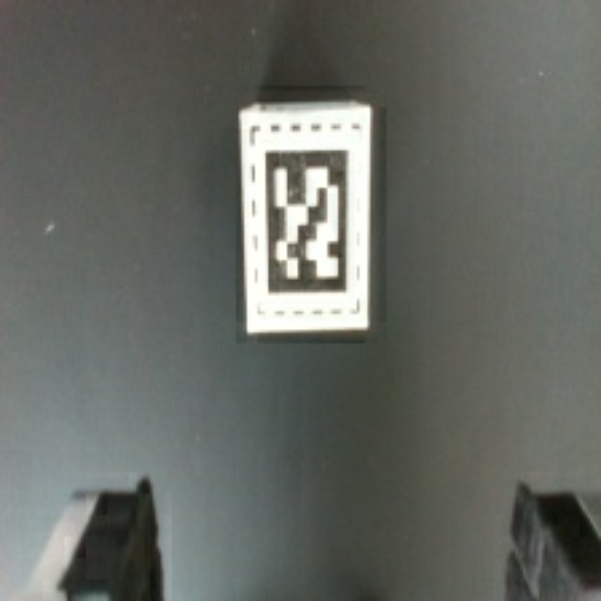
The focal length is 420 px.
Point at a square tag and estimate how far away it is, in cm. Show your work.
Pixel: (304, 165)
Edge pixels: (242, 217), (368, 217)
Size in pixels = 368 - 242 = 126 px
True size ≈ 3.1 cm
Distance from the camera = focal length * true size / size in pixels = 420 * 3.1 / 126 = 10.3 cm
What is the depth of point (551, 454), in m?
0.14
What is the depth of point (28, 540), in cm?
14.9
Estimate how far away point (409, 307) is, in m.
0.14
